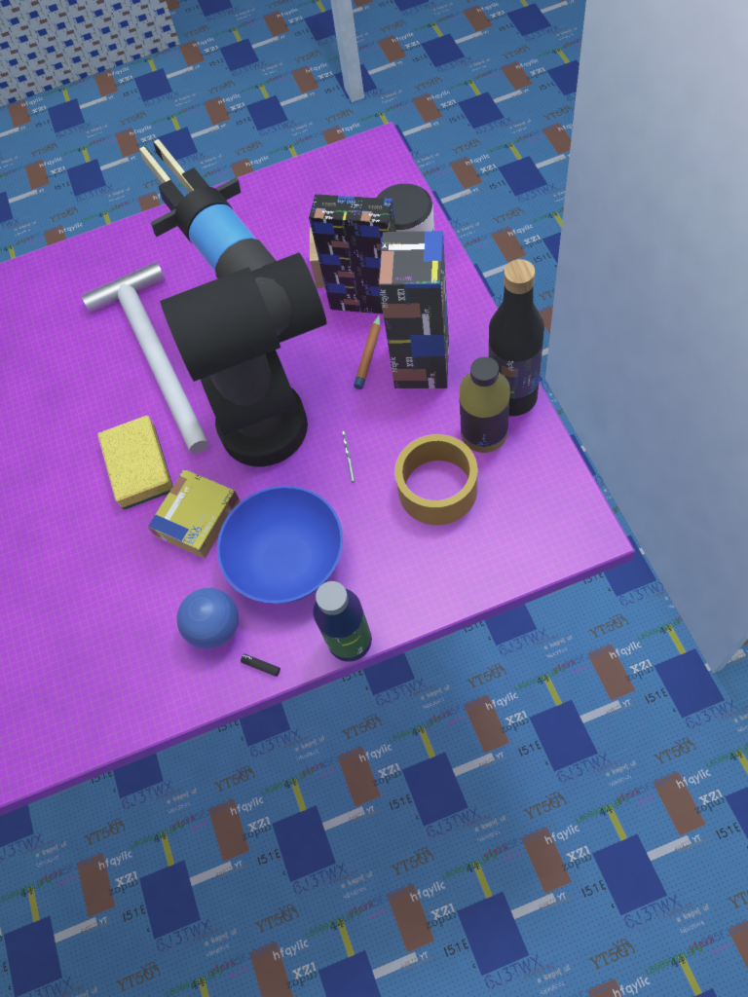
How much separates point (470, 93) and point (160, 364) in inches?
71.54

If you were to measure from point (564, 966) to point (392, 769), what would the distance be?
1.508ft

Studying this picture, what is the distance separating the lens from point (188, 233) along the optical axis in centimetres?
104.9

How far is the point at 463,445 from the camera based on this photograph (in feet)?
3.49

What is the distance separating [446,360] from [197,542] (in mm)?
366

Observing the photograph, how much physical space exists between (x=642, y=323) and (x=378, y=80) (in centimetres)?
151.8

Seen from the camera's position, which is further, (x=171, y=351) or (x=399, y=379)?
(x=171, y=351)

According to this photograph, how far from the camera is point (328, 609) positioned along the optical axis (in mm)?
897

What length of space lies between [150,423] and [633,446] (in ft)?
3.33

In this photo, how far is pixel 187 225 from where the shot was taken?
1039mm

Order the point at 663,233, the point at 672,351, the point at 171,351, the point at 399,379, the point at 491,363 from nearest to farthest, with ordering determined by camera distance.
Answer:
the point at 491,363 < the point at 399,379 < the point at 171,351 < the point at 663,233 < the point at 672,351

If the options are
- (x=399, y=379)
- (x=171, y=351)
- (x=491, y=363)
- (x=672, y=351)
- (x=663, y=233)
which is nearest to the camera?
(x=491, y=363)

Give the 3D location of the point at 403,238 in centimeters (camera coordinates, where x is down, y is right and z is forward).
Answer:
(-28.0, 3.2, 100.7)

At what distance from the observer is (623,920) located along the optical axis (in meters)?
1.68

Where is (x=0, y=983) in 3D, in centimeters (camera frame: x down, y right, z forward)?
(90.3, -69.5, 174.2)

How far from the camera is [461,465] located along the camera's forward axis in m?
1.10

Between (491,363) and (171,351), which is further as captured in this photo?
(171,351)

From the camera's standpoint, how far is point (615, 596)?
1.95 meters

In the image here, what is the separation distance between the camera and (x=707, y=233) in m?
1.25

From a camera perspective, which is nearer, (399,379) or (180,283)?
(399,379)

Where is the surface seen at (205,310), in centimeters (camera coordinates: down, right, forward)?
(-17.3, -15.5, 85.9)

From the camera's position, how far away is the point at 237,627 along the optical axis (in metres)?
1.02

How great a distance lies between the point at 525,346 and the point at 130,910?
137.0 cm
